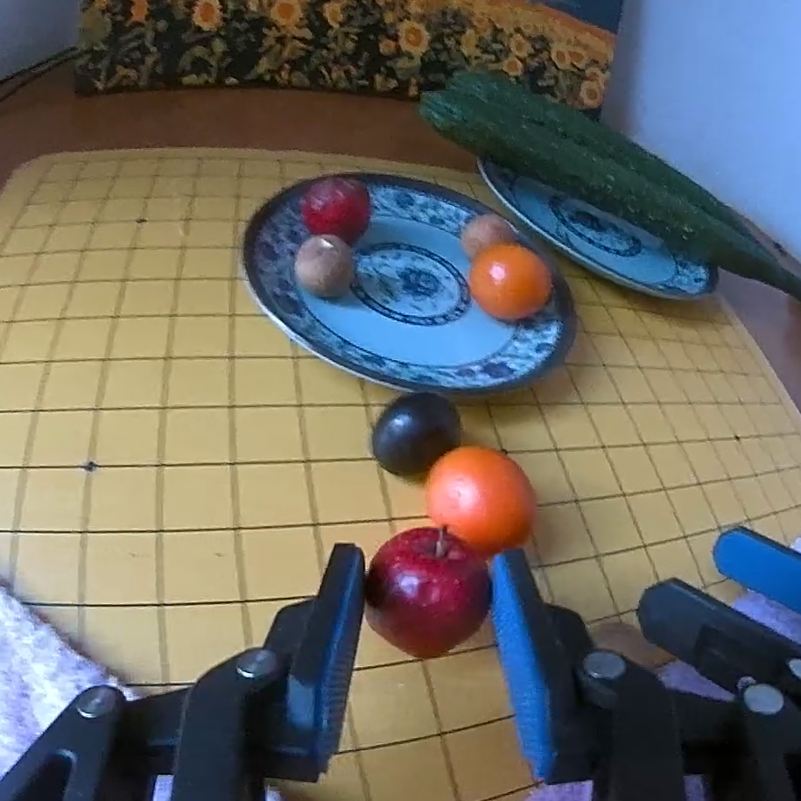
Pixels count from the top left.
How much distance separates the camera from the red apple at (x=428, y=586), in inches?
roughly 4.6 inches
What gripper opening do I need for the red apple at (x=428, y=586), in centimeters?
roughly 2.9 centimeters
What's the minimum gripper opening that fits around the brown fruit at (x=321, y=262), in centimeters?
roughly 2.3 centimeters
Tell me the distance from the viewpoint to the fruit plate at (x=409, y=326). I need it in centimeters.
roughly 21.3 centimeters
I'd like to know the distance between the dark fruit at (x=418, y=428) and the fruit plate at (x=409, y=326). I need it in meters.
roughly 0.067 meters
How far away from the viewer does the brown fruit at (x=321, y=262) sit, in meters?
roughly 0.194 meters
